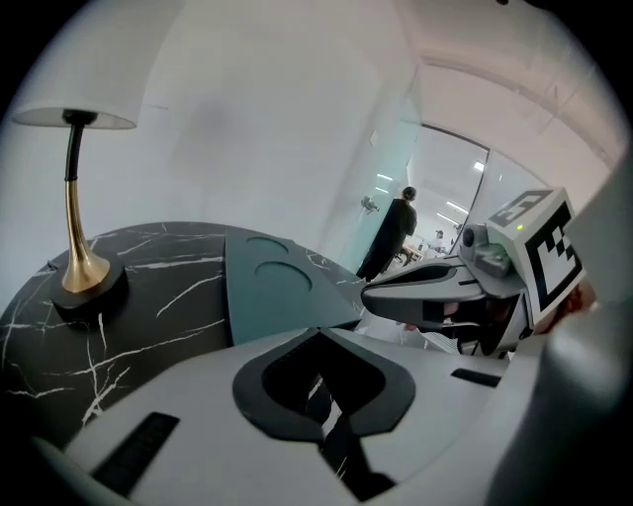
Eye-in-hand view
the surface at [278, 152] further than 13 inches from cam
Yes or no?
yes
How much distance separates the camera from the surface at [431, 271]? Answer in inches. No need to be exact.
5 inches
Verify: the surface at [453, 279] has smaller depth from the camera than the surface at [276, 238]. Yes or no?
yes
